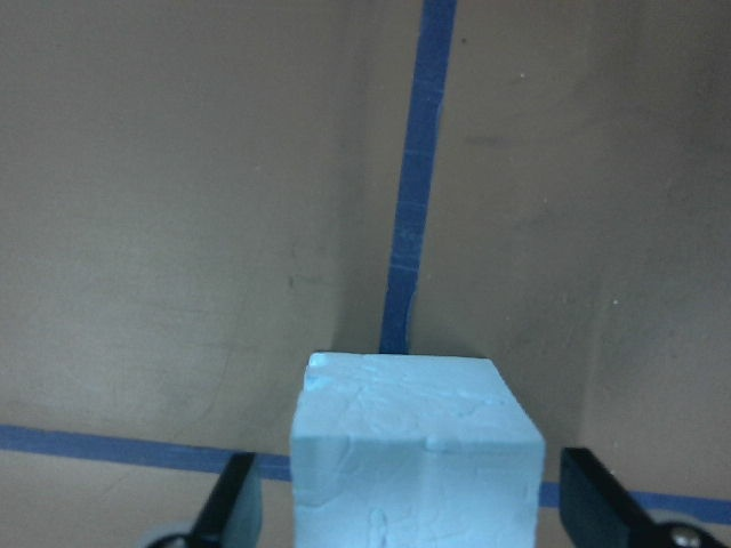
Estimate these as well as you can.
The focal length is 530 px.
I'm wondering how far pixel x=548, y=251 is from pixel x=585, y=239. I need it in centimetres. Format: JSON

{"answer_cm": 1.2}

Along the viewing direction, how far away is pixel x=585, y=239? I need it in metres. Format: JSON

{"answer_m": 0.173}

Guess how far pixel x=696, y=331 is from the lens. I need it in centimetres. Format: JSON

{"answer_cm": 17.9}

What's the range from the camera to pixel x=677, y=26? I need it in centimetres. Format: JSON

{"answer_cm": 16.0}

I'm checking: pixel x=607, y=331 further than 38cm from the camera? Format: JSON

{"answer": false}

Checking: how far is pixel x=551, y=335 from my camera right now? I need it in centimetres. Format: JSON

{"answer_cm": 18.0}

